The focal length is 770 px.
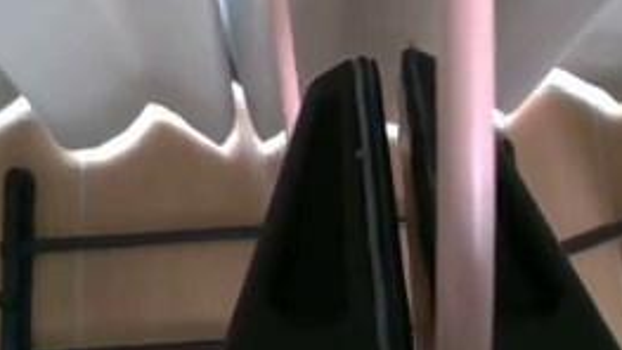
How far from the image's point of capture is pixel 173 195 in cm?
123.3

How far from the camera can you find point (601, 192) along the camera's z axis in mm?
1250

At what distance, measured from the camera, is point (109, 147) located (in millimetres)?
1253

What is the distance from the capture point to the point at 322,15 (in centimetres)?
92.3

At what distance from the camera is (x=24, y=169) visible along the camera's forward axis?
4.039ft

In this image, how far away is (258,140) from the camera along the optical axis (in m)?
1.258

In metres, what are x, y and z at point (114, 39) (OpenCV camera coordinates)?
(-0.245, -0.171, 0.961)

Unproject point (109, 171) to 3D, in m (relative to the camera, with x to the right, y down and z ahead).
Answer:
(-0.320, -0.008, 1.241)

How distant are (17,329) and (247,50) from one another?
55.7 cm

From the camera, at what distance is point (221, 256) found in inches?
47.52

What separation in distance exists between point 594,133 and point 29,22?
905 mm

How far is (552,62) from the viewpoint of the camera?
0.980 meters

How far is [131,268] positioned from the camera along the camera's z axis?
1.198 m

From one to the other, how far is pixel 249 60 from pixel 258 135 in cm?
29.2

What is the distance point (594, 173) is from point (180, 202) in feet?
2.204

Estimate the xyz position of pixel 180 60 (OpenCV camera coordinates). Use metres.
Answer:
(-0.165, -0.147, 0.977)
